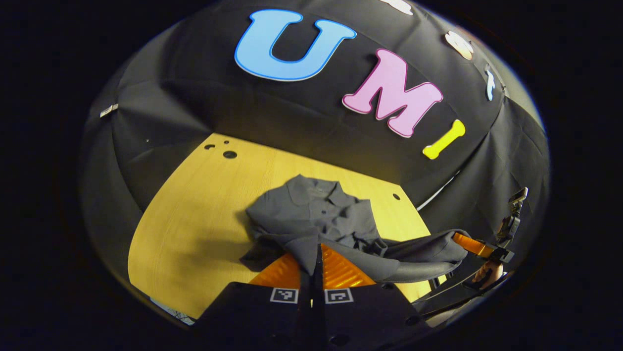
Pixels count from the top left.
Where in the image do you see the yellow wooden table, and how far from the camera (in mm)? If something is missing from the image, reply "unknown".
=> (194, 228), 286 mm
